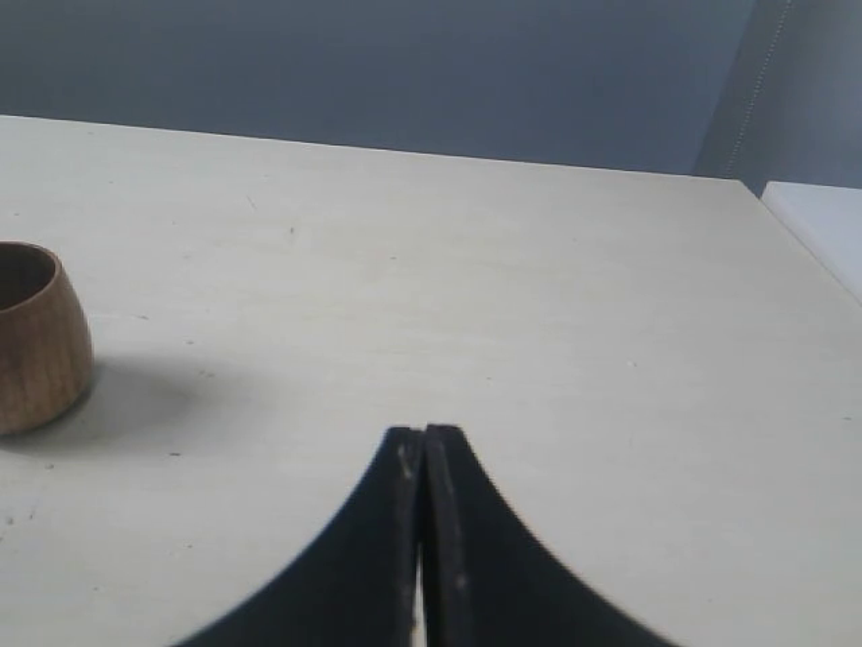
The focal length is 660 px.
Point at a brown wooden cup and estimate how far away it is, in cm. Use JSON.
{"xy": [34, 337], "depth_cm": 29.8}
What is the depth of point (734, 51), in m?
0.89
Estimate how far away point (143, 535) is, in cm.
29.2
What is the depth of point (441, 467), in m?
0.10
